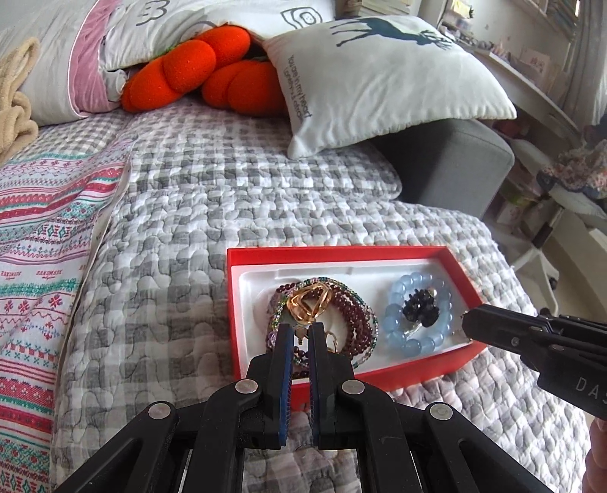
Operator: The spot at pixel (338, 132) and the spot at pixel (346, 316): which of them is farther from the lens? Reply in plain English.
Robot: The spot at pixel (338, 132).
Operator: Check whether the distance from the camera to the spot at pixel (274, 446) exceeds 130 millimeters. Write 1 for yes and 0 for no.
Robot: 0
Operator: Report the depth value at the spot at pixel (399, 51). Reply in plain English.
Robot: 347 millimeters.
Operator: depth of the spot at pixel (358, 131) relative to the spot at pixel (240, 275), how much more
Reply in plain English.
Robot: by 217 millimeters
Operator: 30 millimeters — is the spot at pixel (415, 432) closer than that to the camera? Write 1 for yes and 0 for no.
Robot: 0
